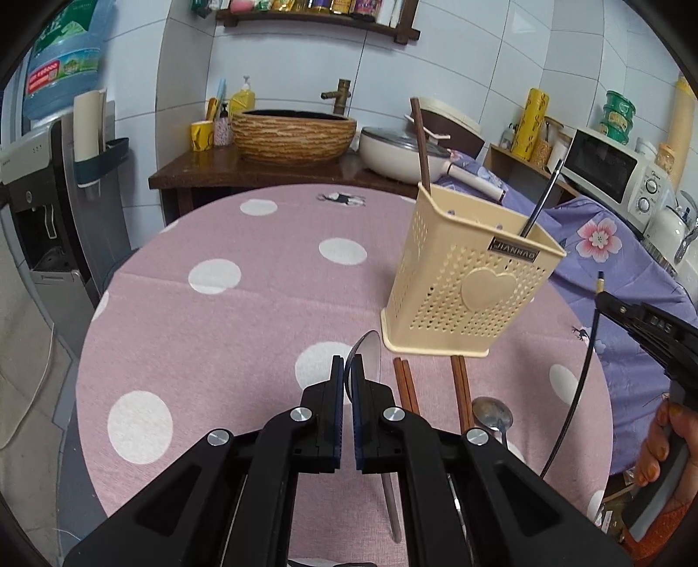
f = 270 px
Of the pair the table seen at <244, 332> and the spoon seen at <368, 349>, the one farther out is the table.
Out of pixel <285, 294> and pixel <391, 425>, the one further from the camera is pixel <285, 294>.
The z-distance from the camera to pixel <417, 389> is 239 millimeters.
The Euclidean distance from the table seen at <244, 332> to the spoon seen at <368, 349> measures 164 millimeters.
